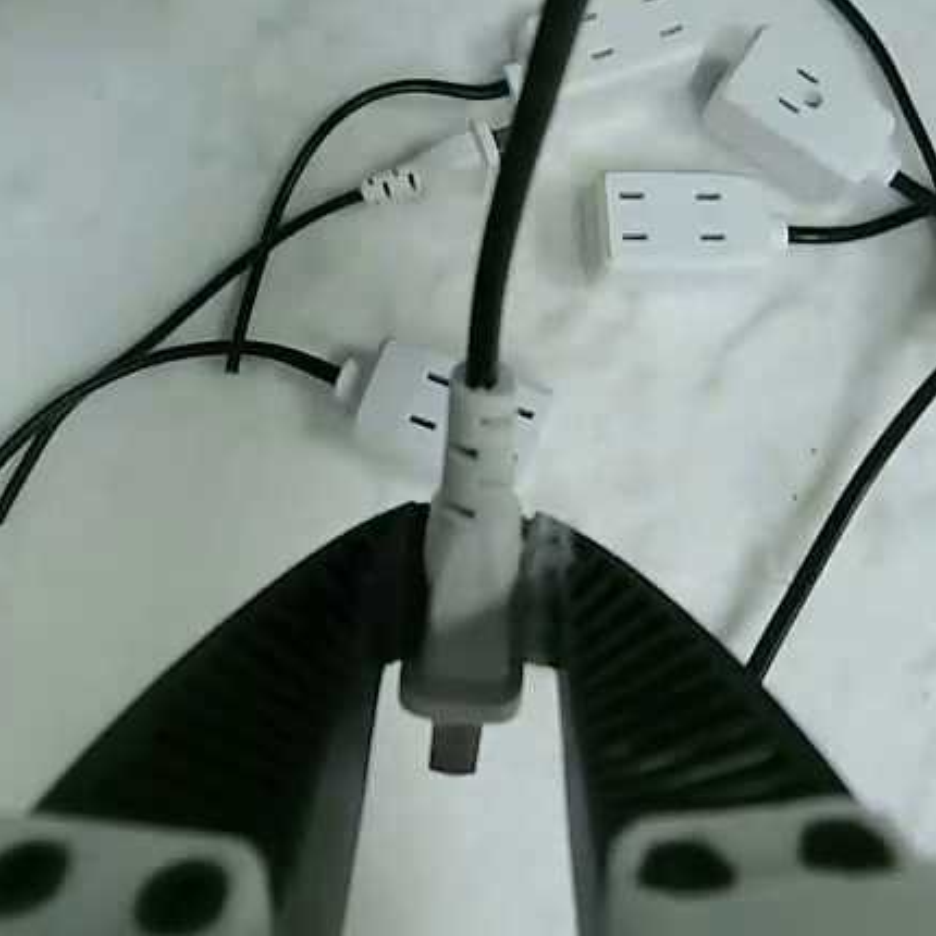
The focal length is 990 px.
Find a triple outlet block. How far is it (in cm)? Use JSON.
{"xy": [691, 223], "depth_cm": 28.0}
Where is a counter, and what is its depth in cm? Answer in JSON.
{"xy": [131, 153], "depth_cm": 27.8}
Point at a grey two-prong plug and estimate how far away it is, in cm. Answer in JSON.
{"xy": [462, 645], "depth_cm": 12.2}
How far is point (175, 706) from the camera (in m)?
0.094
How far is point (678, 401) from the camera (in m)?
0.277
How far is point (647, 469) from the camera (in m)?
0.270
